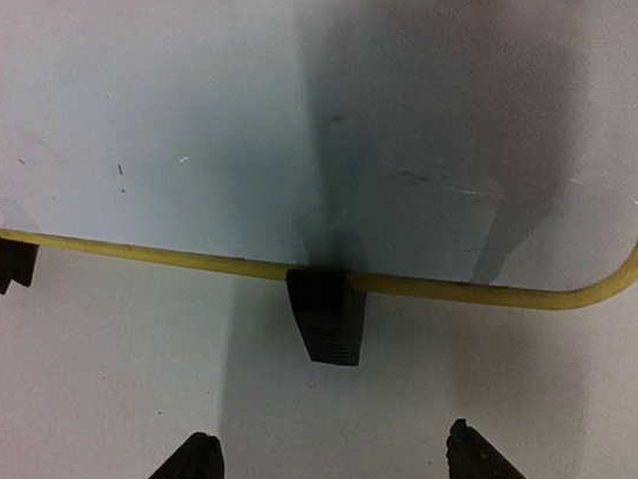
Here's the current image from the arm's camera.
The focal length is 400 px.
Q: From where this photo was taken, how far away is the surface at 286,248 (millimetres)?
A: I'd say 100 mm.
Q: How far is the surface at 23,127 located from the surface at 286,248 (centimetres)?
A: Close to 8.3 cm.
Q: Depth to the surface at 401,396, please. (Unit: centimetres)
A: Somewhere near 11.0 cm.
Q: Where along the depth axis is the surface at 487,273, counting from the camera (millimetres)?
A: Somewhere near 89 mm.
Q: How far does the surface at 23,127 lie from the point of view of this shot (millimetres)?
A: 89 mm, roughly.
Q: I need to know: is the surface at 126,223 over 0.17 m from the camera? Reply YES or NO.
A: NO
